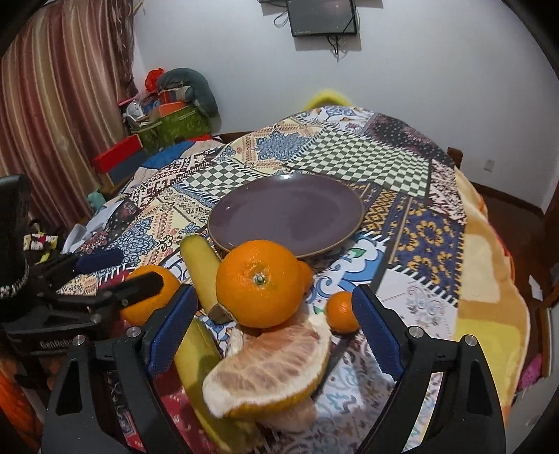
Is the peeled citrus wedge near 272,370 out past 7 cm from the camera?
Yes

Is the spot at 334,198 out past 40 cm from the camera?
No

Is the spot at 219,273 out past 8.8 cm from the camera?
Yes

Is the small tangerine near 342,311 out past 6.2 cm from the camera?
Yes

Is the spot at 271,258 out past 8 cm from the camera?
Yes

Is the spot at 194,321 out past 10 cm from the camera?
Yes

